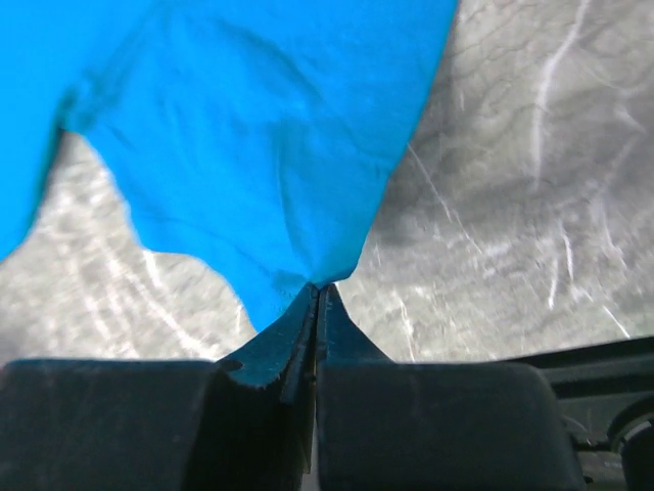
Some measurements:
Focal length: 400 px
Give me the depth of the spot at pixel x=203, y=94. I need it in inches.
7.2 in
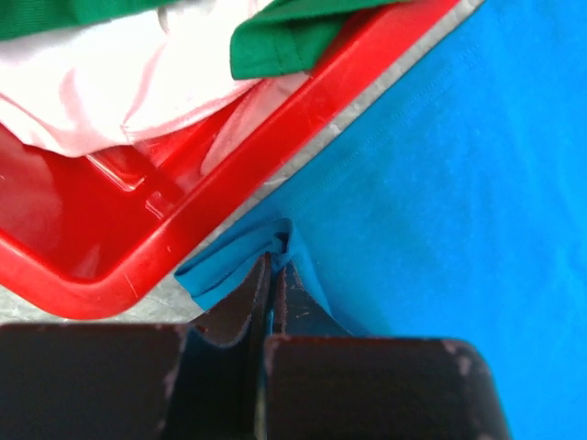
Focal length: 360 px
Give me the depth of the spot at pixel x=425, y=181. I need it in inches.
8.3 in
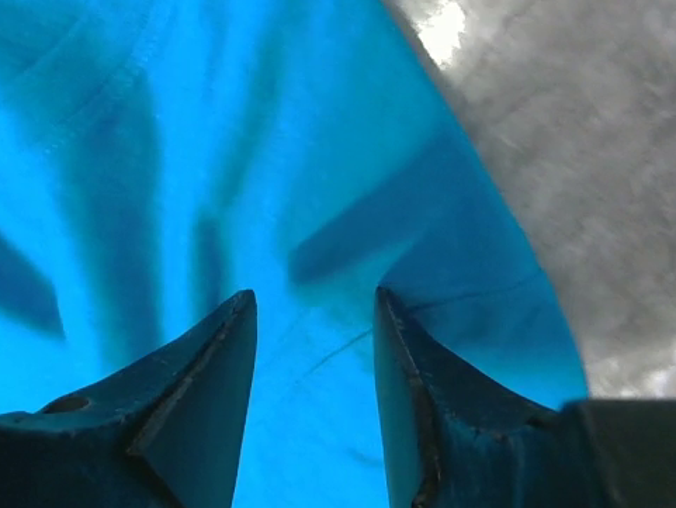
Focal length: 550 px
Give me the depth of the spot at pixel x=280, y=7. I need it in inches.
4.7 in
